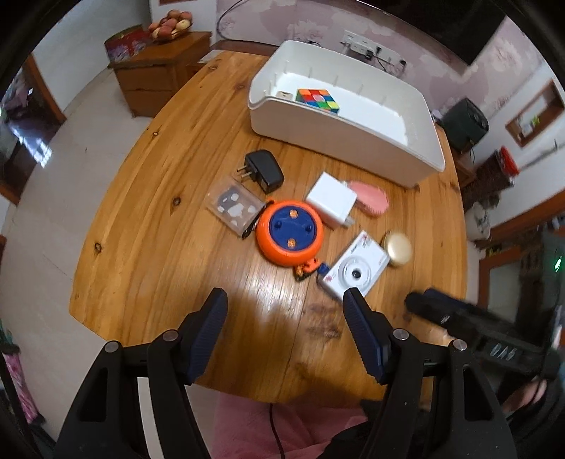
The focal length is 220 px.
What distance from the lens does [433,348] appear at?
0.218 feet

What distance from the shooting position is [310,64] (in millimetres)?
349

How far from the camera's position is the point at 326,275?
0.24m

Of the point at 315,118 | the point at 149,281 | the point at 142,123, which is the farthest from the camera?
the point at 142,123

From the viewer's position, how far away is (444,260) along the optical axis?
0.30m

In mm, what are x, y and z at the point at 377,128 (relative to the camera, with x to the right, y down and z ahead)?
(185, -212, 362)

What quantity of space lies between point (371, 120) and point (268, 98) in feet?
0.81

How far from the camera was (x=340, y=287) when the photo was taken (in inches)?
9.38

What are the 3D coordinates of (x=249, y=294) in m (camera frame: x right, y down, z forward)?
(-0.039, 0.067, 0.239)

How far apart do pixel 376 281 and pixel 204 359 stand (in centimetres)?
24.9

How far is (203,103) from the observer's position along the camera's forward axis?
0.32 metres

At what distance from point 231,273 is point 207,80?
0.39m

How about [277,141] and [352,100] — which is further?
[352,100]

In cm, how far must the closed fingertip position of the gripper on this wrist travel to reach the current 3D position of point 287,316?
12.3

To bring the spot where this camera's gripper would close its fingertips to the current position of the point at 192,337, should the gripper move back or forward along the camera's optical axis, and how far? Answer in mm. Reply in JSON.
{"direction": "back", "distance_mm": 56}

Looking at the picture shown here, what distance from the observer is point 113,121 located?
3.287 feet

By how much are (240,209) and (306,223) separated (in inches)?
3.38

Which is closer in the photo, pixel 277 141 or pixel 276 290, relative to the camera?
pixel 276 290

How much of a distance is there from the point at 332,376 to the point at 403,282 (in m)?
0.16

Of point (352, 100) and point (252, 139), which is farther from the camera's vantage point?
point (352, 100)

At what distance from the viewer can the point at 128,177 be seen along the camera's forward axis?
0.839ft

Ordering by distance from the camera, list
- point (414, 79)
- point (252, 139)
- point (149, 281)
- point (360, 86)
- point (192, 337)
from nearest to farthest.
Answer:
point (192, 337), point (149, 281), point (252, 139), point (360, 86), point (414, 79)

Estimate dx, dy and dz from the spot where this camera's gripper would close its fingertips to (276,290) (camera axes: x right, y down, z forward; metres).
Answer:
(-0.008, 0.028, 0.115)

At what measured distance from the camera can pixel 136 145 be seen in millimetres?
273

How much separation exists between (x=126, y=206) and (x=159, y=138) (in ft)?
0.41

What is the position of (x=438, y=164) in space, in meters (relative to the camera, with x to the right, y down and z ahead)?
(0.245, -0.113, 0.265)

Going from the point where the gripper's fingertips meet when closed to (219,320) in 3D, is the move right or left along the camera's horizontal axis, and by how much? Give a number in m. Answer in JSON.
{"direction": "left", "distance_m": 0.032}
